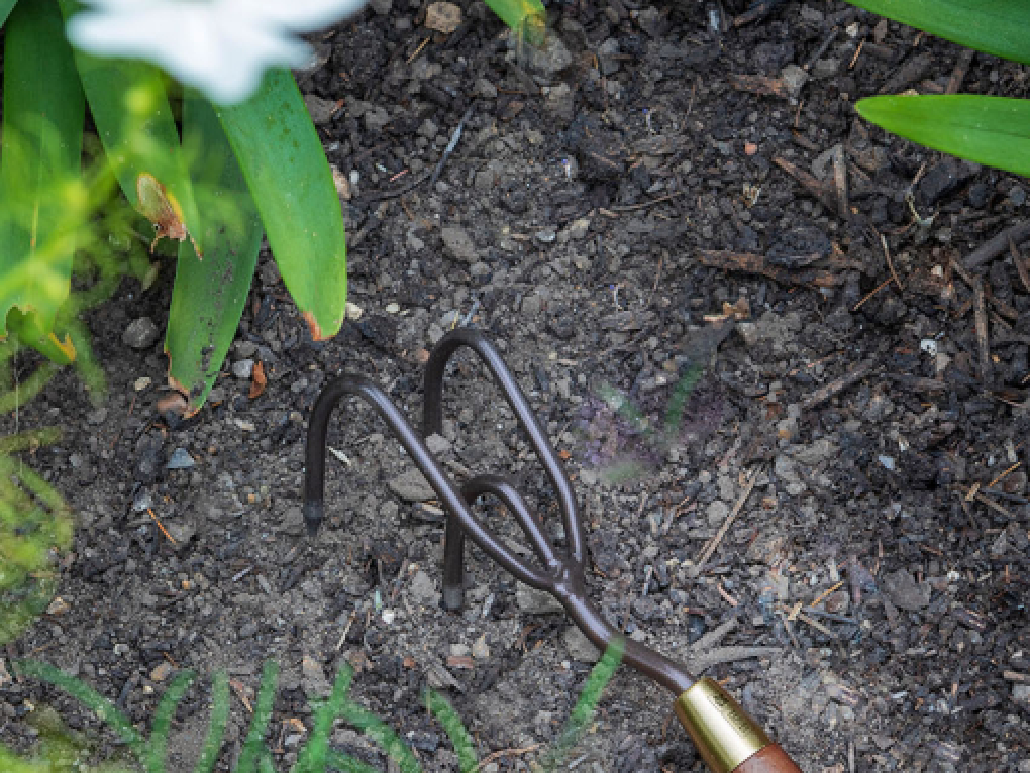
The curved metal tine at 421,463 has a depth from the camera of 0.622 m.
The spot at 459,210 has a depth from the camera of 0.729 m.
The spot at 281,372 has a depth from the camera of 0.721 m.
